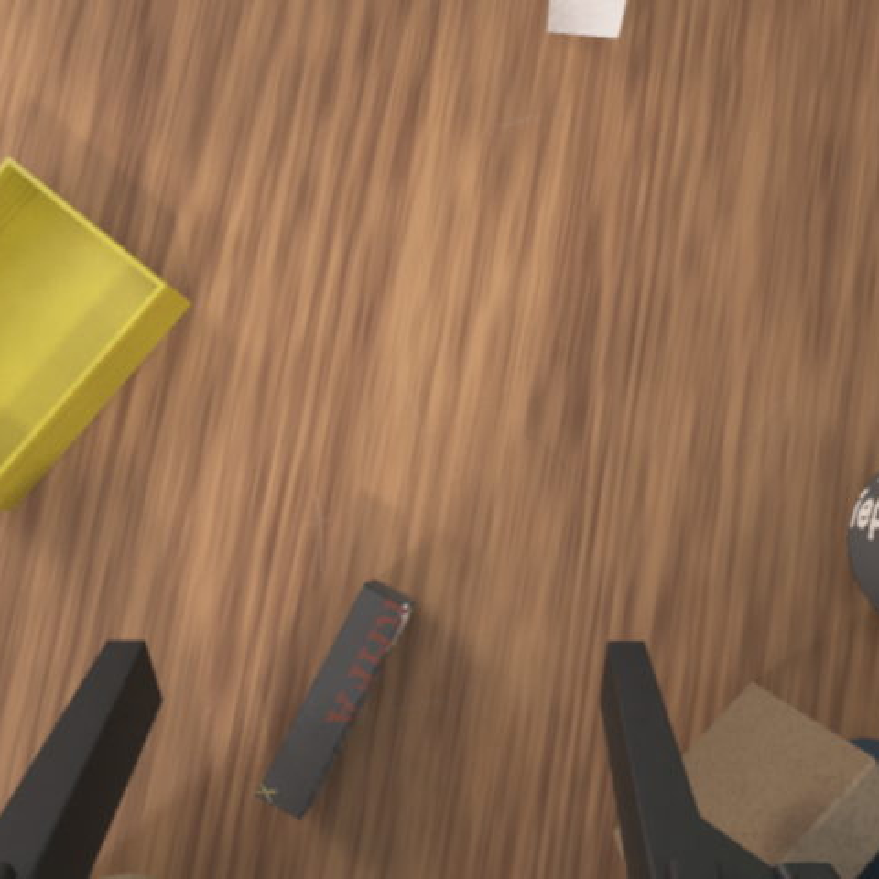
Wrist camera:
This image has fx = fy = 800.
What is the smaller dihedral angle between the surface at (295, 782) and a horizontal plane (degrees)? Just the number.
0

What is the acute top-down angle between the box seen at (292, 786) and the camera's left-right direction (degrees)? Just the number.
63

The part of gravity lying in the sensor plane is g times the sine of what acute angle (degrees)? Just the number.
8

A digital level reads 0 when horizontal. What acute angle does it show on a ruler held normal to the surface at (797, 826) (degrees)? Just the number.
1

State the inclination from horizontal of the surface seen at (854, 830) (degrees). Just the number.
0

